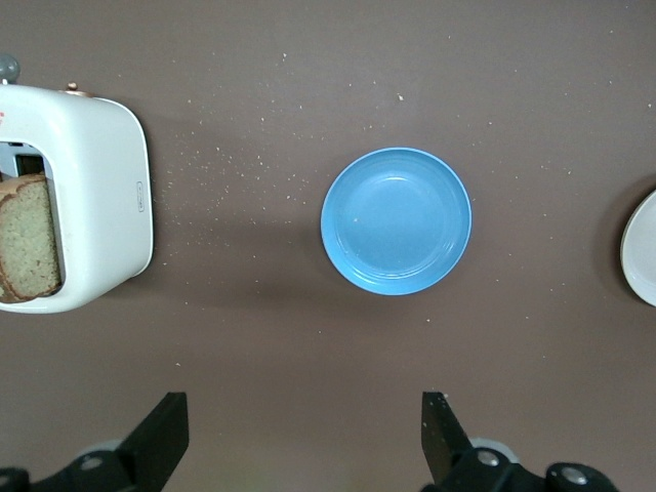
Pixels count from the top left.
In the wrist camera image, which vertical direction is the white toaster from the bread slice? Reply with down or up.
=> Up
Going from the blue plate at (397, 210) to the bread slice at (28, 250), what are the camera-frame left/right, up/down and forward/back distances?
=> 14.2 in left / 2.1 in down / 7.1 in back
Determine whether the white toaster must move left or right to become horizontally centred in the image.
=> Right
